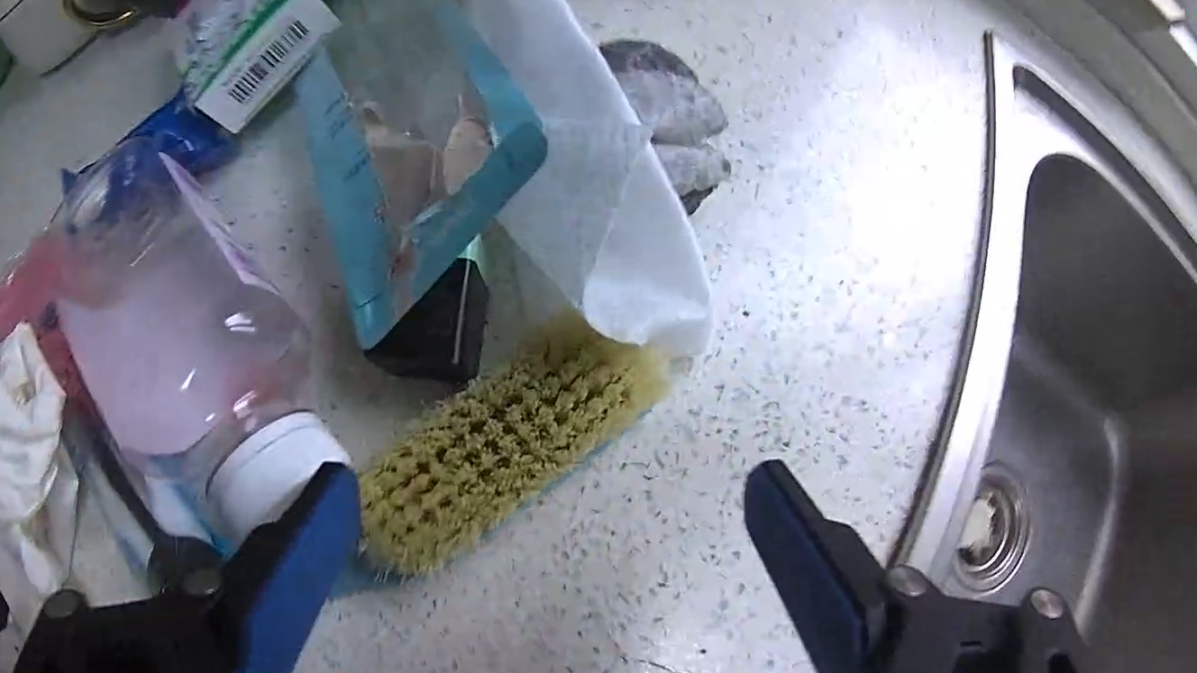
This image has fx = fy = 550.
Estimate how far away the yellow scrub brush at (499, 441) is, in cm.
16.1
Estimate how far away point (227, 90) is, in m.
0.190
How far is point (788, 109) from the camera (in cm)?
22.4
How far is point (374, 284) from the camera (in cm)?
16.1
